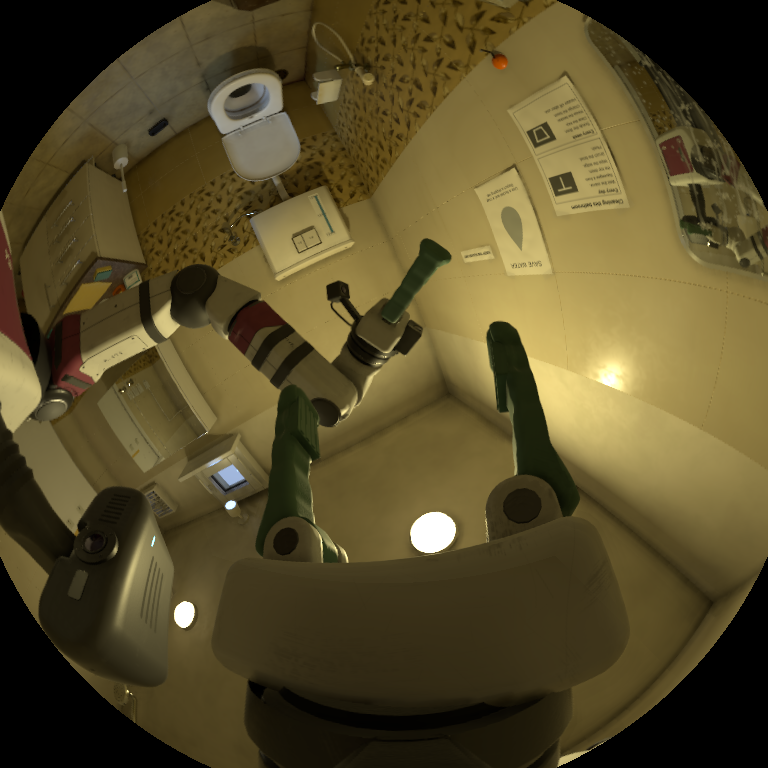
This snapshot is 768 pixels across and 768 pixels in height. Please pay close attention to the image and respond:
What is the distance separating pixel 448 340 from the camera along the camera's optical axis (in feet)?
4.172

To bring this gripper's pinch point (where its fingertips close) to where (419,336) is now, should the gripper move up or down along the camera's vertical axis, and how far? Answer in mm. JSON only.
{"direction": "up", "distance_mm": 51}

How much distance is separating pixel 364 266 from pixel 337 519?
1295 mm

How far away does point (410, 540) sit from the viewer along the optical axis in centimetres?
82.3

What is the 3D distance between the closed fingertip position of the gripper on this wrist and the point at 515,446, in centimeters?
7.8

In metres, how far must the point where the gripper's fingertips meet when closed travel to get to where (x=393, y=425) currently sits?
1.482

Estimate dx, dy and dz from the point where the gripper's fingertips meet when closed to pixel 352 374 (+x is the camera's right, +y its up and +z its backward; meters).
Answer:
(-0.047, 0.007, -0.189)

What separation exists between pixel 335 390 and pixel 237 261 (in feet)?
4.046

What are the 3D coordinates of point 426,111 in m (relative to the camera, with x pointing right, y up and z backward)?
(0.126, 0.809, -0.430)

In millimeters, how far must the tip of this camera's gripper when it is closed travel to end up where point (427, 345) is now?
1415

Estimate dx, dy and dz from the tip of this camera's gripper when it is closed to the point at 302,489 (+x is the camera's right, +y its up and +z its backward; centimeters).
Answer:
(-3.8, -4.6, 4.6)

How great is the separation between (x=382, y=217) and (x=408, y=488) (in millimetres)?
1384

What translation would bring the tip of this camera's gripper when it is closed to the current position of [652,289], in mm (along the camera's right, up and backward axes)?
(478, 165, -111)

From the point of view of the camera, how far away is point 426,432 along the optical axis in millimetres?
1396

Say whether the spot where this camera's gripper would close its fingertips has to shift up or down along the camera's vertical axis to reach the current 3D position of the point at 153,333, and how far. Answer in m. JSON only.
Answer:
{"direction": "up", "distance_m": 0.058}

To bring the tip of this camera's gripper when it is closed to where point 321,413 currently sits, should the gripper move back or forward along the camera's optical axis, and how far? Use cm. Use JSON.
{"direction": "forward", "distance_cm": 15.8}

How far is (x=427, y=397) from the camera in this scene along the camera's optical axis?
1.622 metres

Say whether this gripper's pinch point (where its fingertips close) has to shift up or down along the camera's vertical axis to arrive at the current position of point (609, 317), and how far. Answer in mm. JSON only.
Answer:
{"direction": "up", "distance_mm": 137}

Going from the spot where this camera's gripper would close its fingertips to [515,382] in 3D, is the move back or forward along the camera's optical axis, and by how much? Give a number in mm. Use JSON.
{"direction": "back", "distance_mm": 51}

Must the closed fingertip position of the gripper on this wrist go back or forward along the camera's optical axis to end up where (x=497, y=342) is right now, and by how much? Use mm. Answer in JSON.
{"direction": "back", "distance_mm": 29}
